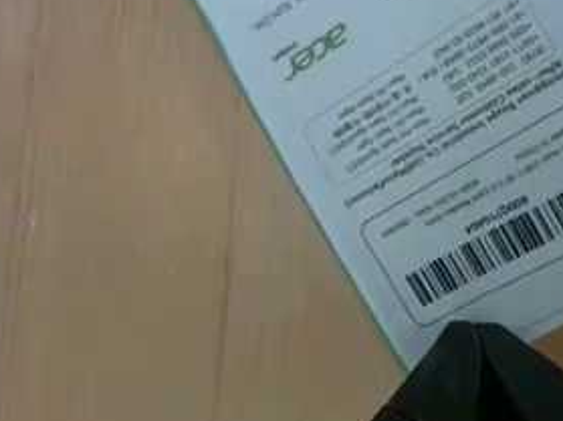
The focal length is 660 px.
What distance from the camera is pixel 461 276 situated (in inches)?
3.70

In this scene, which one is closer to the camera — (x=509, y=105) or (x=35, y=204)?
(x=509, y=105)

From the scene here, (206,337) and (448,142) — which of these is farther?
(206,337)

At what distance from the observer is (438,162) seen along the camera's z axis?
9.4 cm

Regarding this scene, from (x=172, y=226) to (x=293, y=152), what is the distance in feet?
0.10

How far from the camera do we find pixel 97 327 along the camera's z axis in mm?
125

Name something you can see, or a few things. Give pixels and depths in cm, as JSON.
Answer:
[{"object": "white-green packet", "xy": [553, 53], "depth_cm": 8.7}]

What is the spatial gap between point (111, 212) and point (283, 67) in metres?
0.04

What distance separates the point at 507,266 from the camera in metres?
0.09

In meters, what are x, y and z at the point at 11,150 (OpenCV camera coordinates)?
(-0.048, -0.011, 0.129)

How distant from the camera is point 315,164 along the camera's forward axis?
0.10m

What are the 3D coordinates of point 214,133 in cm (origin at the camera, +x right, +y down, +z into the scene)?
(-1.1, -1.3, 11.7)

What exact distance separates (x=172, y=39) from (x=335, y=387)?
6.7 centimetres

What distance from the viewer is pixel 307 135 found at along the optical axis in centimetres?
10.2

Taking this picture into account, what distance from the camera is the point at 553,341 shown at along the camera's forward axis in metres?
0.10

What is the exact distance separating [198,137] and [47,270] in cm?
3.8

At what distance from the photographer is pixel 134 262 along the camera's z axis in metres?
0.12
